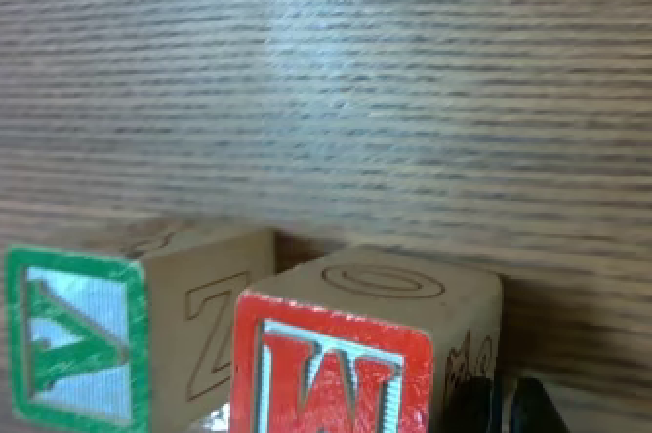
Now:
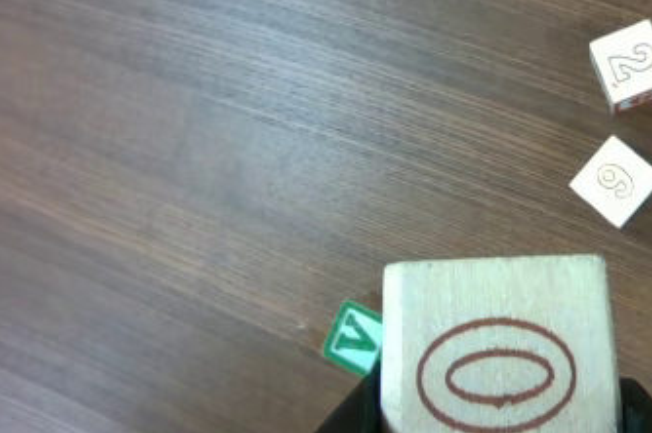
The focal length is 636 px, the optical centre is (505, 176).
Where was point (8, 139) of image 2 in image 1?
out of view
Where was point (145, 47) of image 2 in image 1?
out of view
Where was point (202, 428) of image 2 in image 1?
out of view
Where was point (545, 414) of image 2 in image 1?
moved
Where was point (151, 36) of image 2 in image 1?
out of view
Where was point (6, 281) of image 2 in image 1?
out of view
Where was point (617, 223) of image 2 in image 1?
out of view
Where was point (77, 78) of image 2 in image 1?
out of view
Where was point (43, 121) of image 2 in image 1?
out of view
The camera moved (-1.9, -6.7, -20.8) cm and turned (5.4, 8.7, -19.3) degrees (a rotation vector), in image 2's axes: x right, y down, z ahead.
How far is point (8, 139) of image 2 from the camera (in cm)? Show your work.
Match in image 1: out of view, so can't triangulate
Estimated depth ≈ 36.3 cm
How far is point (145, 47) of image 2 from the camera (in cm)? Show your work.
Match in image 1: out of view, so can't triangulate
Estimated depth ≈ 35.3 cm
